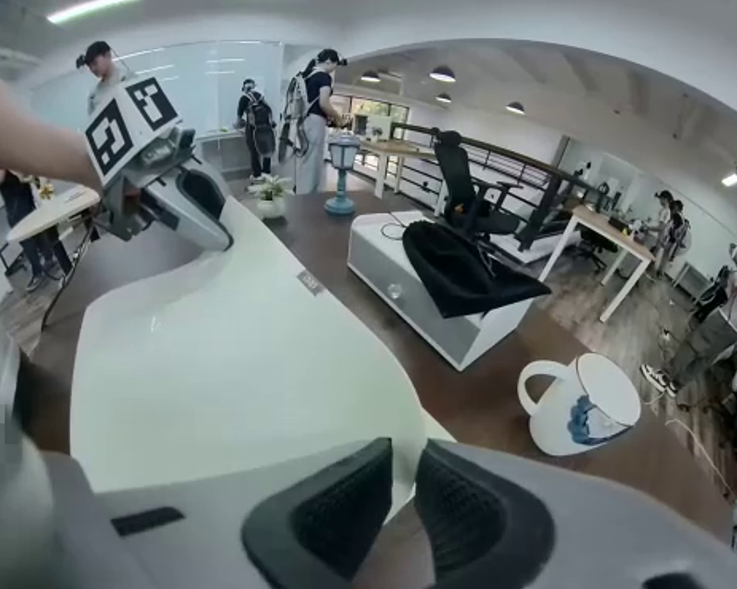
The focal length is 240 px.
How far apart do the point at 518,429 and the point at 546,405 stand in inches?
1.83

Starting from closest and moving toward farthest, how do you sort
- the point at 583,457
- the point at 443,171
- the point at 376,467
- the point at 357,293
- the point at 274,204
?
the point at 376,467, the point at 583,457, the point at 357,293, the point at 274,204, the point at 443,171

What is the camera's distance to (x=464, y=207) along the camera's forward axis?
189.7 centimetres

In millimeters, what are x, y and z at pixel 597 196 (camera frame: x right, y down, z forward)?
(3098, -1481, 2353)

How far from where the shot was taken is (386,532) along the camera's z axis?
5.11 inches

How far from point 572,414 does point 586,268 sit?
3.564m

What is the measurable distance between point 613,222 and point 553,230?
2.814ft

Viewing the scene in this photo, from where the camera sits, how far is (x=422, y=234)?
0.306 meters

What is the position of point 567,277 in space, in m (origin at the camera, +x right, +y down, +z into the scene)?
(2.176, -0.240, 2.118)

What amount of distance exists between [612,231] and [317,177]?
2.924 m

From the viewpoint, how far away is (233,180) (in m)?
3.666

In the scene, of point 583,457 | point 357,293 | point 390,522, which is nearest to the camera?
point 390,522

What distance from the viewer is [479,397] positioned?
22.3cm

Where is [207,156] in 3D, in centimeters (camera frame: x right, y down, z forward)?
(-275.5, -235.8, 351.9)

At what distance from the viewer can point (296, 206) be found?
0.603m

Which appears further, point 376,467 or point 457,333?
point 457,333

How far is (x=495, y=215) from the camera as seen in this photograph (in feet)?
5.789

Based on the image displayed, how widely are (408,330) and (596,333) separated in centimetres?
219.0

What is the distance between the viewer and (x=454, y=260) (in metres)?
0.264

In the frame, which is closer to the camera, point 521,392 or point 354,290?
point 521,392

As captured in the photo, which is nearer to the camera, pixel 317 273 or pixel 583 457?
pixel 583 457

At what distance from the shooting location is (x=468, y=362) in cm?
24.5

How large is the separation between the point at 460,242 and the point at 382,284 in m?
0.117
